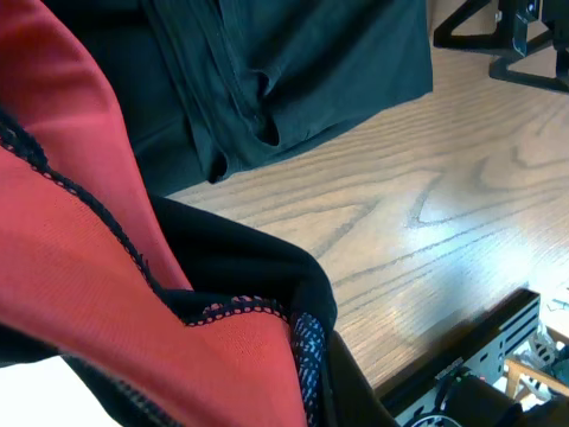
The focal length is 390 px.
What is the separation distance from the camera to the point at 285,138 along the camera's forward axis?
0.231 meters

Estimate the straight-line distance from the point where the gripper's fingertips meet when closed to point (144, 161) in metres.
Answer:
0.156

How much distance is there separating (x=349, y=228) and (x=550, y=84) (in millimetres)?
214

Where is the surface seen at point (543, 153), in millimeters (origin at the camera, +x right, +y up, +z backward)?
(319, 74, -456)

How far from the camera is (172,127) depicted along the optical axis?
0.214 m

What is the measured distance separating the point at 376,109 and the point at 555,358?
199.1 cm

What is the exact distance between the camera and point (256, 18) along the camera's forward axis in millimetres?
220

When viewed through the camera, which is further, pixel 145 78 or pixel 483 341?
pixel 483 341

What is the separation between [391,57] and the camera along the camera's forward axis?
0.259 metres

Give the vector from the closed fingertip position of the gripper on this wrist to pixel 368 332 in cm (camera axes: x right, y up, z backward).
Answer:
(7.3, -7.6, -25.5)

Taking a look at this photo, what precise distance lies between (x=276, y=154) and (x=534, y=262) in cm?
44.7

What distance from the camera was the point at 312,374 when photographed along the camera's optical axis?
0.241 ft

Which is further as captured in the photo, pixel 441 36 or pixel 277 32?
pixel 441 36

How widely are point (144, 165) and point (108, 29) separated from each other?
2.70 inches

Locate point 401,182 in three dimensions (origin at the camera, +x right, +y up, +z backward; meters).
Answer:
(0.102, 0.027, -0.331)

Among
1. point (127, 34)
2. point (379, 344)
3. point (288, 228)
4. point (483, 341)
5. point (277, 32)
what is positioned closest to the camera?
point (127, 34)

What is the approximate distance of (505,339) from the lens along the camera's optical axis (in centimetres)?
45.6

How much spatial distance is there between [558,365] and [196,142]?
2.086 metres

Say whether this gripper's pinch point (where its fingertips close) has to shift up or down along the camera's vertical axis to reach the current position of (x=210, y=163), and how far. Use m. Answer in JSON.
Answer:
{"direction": "up", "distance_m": 0.063}

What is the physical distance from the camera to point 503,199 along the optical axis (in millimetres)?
428

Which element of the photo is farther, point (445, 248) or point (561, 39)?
point (445, 248)

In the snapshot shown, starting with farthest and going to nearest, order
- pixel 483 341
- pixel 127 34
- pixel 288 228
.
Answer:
1. pixel 483 341
2. pixel 288 228
3. pixel 127 34

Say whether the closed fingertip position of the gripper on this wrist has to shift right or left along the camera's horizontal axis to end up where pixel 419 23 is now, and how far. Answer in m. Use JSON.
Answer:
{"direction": "right", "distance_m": 0.091}

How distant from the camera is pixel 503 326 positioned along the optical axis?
452 millimetres

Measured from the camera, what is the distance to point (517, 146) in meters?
0.421

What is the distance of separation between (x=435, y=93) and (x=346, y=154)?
0.111 metres

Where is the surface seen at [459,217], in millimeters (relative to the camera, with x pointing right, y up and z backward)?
(181, -4, -388)
